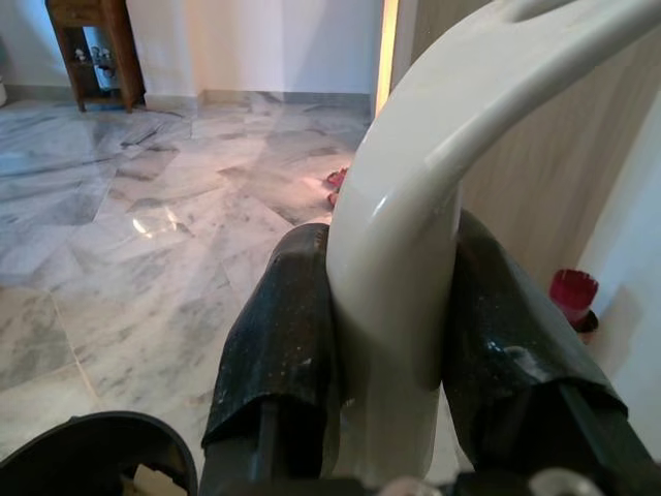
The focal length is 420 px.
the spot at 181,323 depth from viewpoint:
112.4 centimetres
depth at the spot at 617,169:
86.0 centimetres
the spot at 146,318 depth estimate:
114.1 centimetres
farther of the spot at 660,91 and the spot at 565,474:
The spot at 660,91
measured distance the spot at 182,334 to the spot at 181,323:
4.0 centimetres
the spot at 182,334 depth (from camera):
109.3 centimetres
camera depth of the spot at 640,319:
78.8 centimetres
